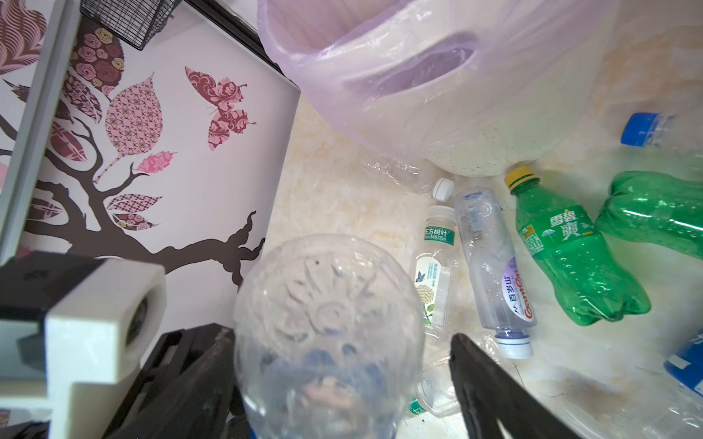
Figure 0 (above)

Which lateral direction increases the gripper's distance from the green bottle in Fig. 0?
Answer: left
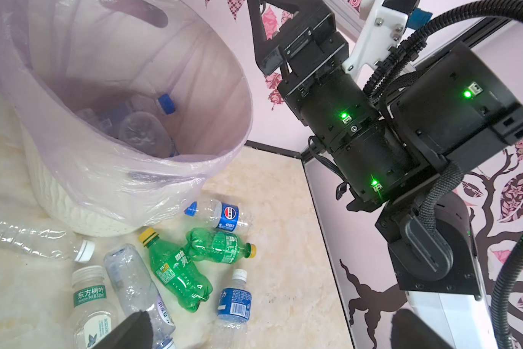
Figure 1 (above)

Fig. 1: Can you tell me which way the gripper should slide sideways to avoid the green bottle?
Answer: right
